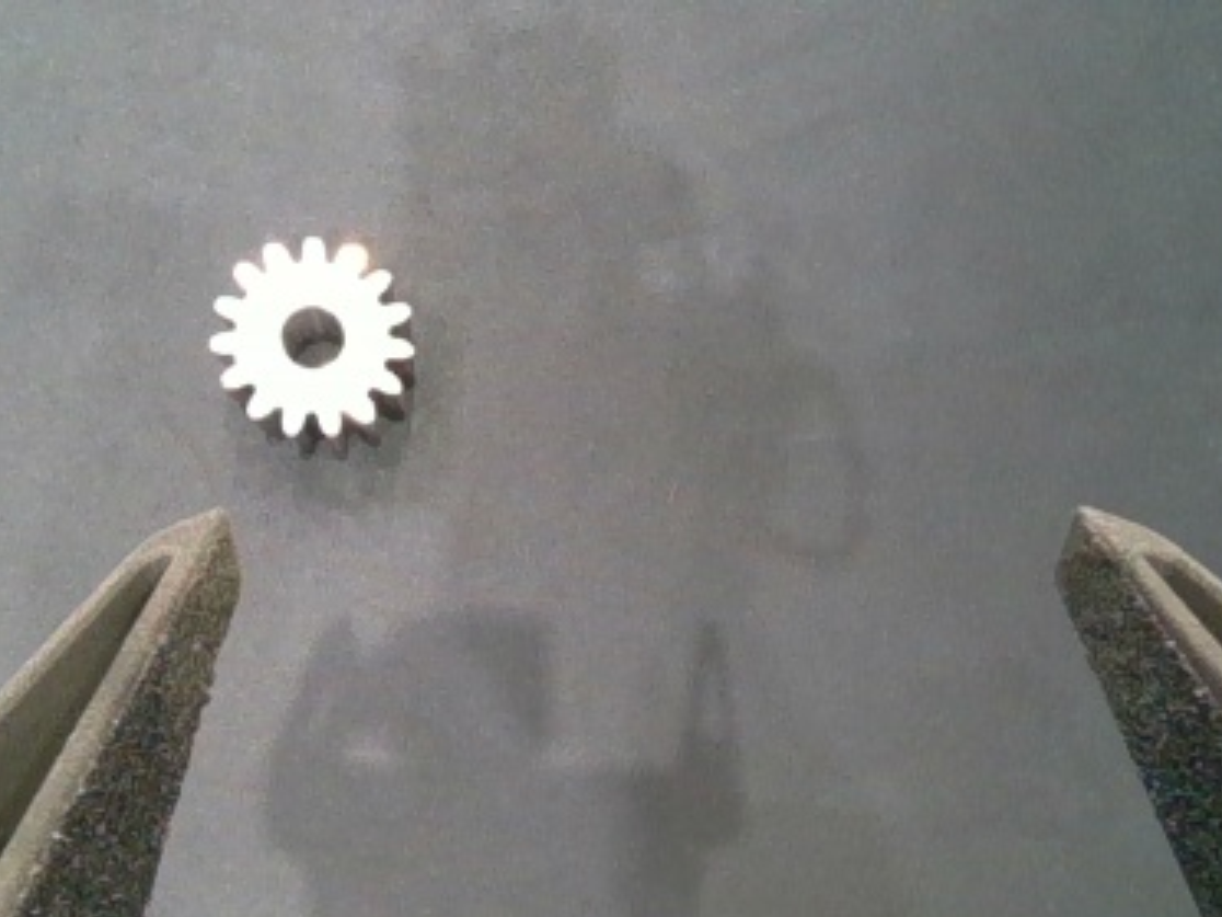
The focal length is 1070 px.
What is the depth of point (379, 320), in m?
0.268
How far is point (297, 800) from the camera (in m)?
0.294
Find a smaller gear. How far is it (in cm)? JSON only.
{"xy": [313, 346], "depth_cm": 28.5}
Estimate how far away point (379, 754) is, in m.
0.296
